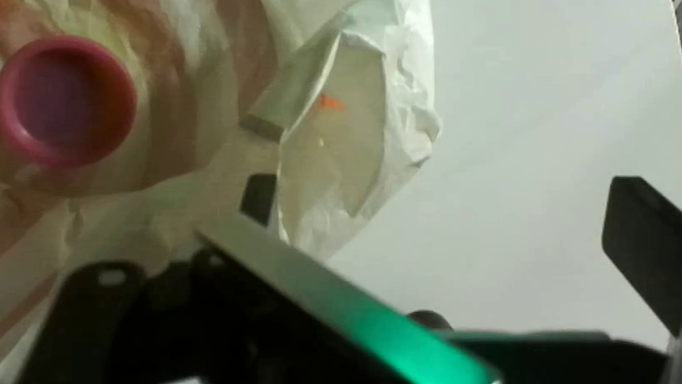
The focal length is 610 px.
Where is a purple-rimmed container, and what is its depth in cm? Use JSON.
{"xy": [63, 95], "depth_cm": 24.0}
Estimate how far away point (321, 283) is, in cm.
9.7
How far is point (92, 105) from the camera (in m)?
0.245
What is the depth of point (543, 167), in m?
0.371
